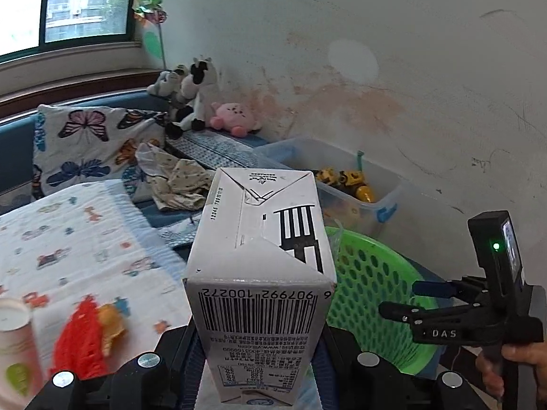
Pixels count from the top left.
> Should the camera pan left to bring the green basket at pixel 373,274 to the centre of the shot?
No.
> For the green basket at pixel 373,274 to come late in a sideways sweep across the picture, which side should the sweep start on, left or right?
Left.
